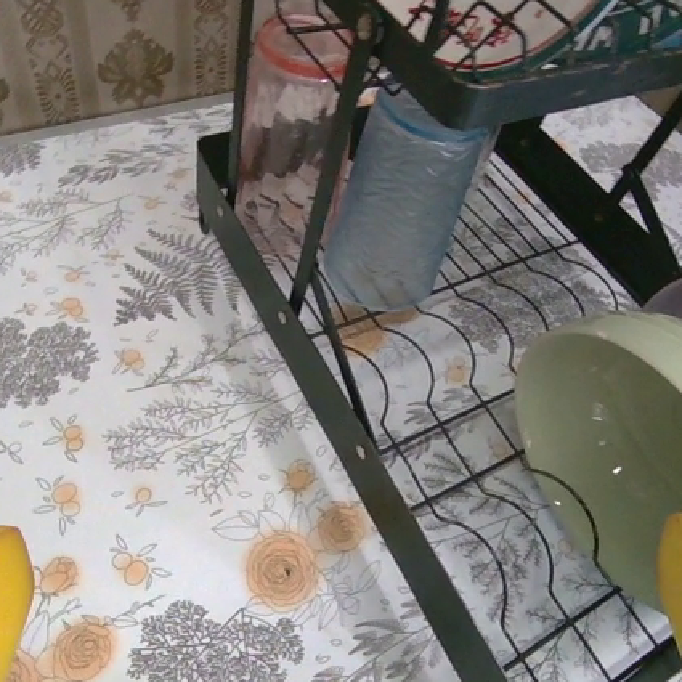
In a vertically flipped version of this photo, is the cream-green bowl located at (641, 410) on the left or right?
right
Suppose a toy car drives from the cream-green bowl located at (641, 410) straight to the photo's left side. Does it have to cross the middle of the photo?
yes
